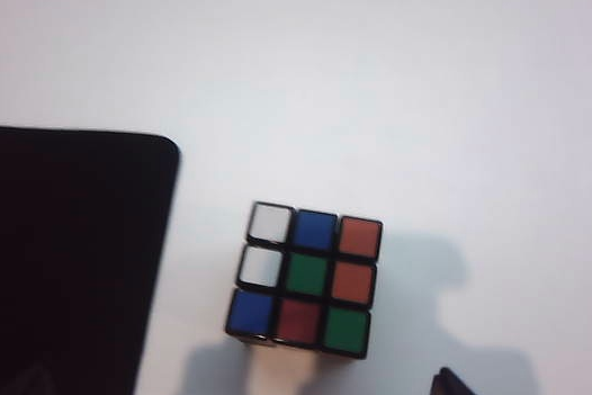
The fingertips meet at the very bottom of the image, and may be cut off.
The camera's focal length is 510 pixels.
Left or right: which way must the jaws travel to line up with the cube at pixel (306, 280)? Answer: right
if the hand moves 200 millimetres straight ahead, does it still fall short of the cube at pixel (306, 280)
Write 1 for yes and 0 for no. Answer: 0
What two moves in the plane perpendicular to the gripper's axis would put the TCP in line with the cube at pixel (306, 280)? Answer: right by 13 millimetres and down by 59 millimetres
